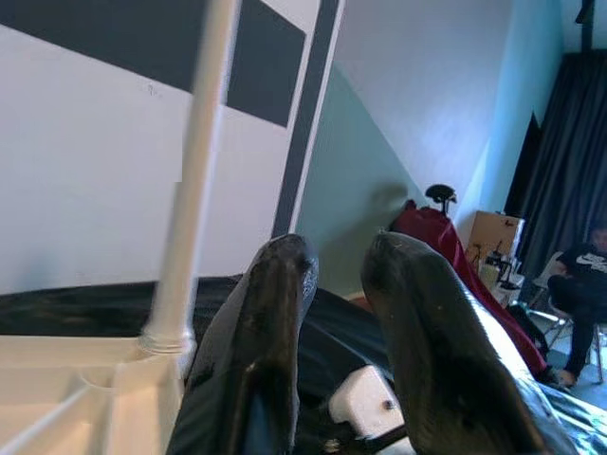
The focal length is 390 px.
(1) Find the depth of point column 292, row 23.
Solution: The depth is 78 cm.
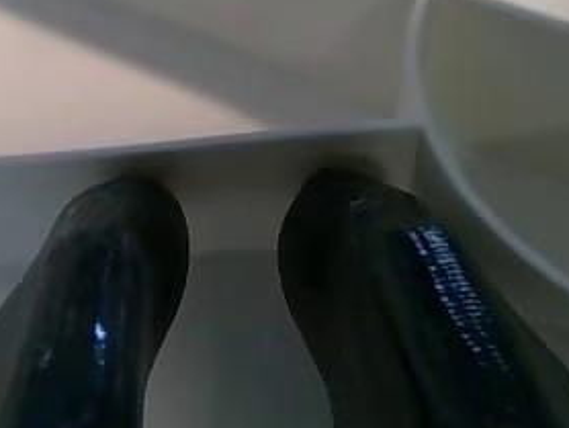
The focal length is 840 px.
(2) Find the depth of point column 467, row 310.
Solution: The depth is 7 cm.
